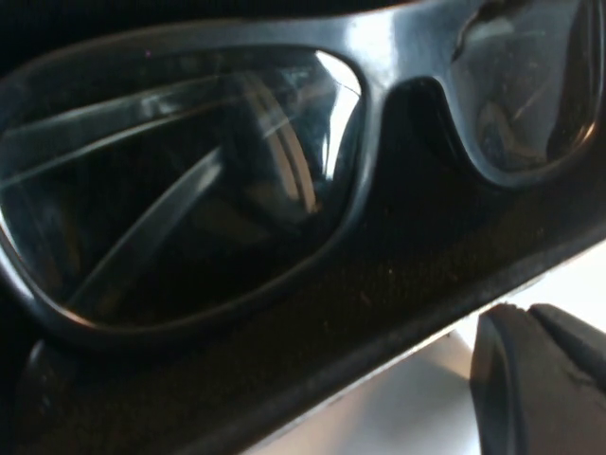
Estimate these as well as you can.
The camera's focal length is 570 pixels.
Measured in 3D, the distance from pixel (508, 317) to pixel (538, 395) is 3.3 cm.
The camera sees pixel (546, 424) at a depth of 6.8 cm.
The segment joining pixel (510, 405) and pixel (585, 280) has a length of 9.2 cm.
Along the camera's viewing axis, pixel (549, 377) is 8.3 cm out.
